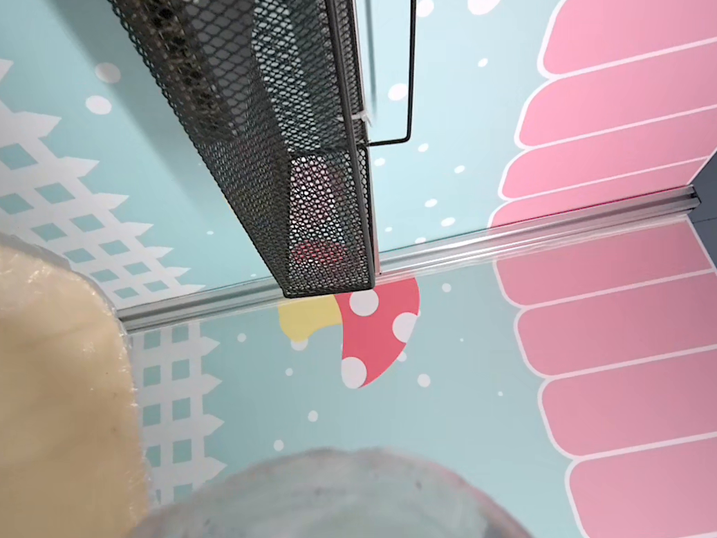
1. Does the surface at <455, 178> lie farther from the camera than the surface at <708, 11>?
yep
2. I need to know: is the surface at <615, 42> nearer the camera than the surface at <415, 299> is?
yep
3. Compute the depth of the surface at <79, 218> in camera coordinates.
Relative to the camera, the surface at <79, 218> sits at a depth of 548 mm.
